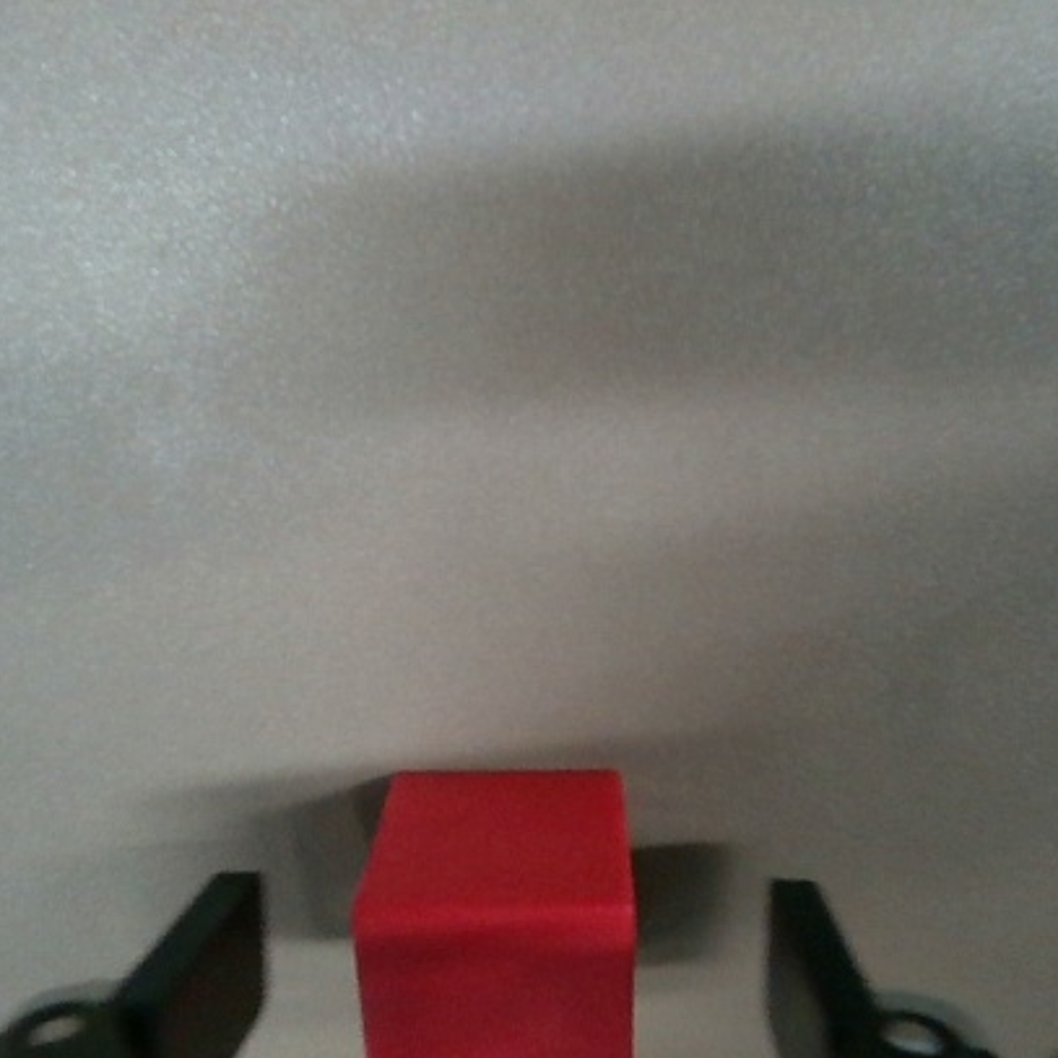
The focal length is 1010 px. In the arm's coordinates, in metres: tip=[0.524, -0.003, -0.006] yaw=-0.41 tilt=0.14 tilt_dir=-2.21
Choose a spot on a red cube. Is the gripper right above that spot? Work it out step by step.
Red cube: pixel (500, 981)
Spot straight below the gripper: (516, 953)
Gap right in the image ≈ 0.001 m
Gap up in the image ≈ 0.017 m (as if seen from straight overhead; perspective puts the point's pixel below the landing spot)
Image right, in the arm's axes = (cos(yaw), sin(yaw)) = (cos(-0.41), sin(-0.41)) = (0.917, -0.399)
Image up, in the arm's axes = (-sin(yaw), cos(yaw)) = (0.399, 0.917)
Move = gap right × image right + gap up × image up = 0.001 × (0.917, -0.399) + 0.017 × (0.399, 0.917) = (0.008, 0.015) m
Target = tip + move = (0.524, -0.003) + (0.008, 0.015) = (0.532, 0.012) m
Length of the move = √(0.008² + 0.015²) = 0.017 m
Lined up (within 0.02 m)? 0.017 < 0.02, so yes
